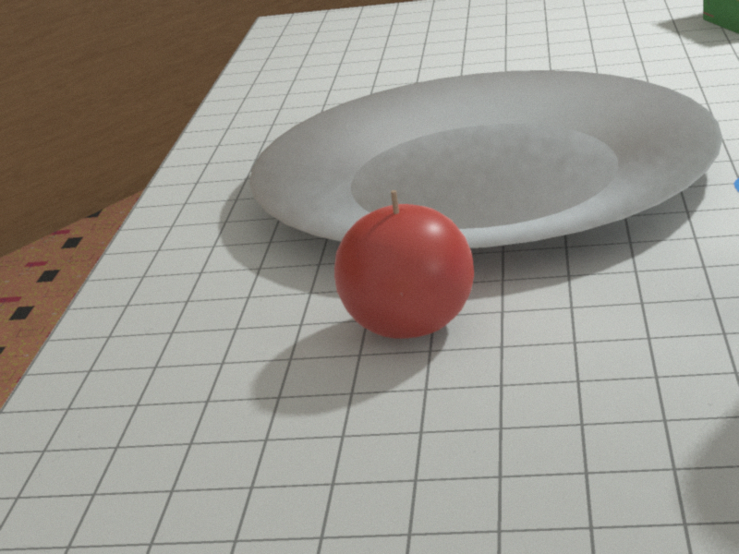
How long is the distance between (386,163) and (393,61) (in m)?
0.215

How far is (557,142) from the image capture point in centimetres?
72.9

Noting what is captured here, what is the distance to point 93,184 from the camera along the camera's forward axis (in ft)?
9.353

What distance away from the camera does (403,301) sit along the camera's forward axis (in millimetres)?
522

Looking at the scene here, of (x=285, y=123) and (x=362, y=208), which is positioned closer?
(x=362, y=208)

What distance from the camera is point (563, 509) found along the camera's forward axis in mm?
433

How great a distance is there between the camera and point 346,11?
1074 millimetres

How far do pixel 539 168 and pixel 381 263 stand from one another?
0.206 meters

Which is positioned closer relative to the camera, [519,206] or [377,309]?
[377,309]

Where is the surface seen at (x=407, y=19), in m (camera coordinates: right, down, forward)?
(0.032, -0.212, 1.025)

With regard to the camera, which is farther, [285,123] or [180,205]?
[285,123]

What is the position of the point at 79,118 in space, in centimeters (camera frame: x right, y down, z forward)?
(-64.9, -35.5, 278.4)

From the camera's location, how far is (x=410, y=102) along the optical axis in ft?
2.604

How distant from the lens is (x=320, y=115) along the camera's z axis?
2.554 feet

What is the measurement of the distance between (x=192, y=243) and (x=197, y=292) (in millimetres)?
61

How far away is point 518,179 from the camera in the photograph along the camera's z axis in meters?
0.687

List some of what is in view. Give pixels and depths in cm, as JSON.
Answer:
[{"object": "plate", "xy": [491, 154], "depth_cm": 72.5}]

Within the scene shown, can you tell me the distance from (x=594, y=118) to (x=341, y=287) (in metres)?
0.272
